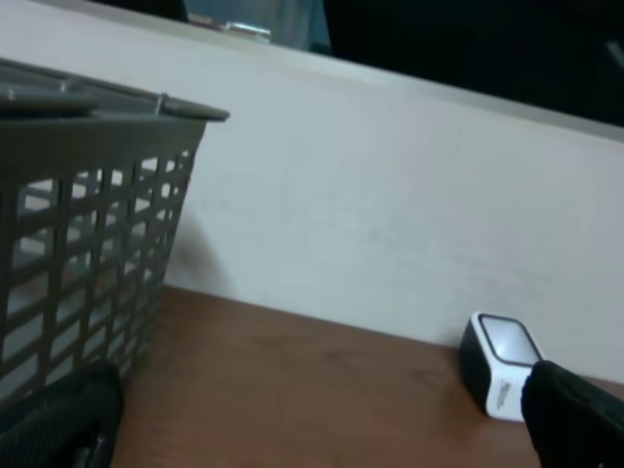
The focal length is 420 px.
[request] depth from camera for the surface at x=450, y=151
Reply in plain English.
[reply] The depth is 0.585 m.
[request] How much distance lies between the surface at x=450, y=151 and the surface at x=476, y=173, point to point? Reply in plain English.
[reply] Somewhere around 0.049 m.
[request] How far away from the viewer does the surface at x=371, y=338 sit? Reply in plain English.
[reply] I'd estimate 0.631 m.
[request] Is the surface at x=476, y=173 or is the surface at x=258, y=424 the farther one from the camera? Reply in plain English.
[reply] The surface at x=476, y=173 is deeper.
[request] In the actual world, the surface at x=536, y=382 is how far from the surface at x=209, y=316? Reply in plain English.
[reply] My estimate is 0.546 m.
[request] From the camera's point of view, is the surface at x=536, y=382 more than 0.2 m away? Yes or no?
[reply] no
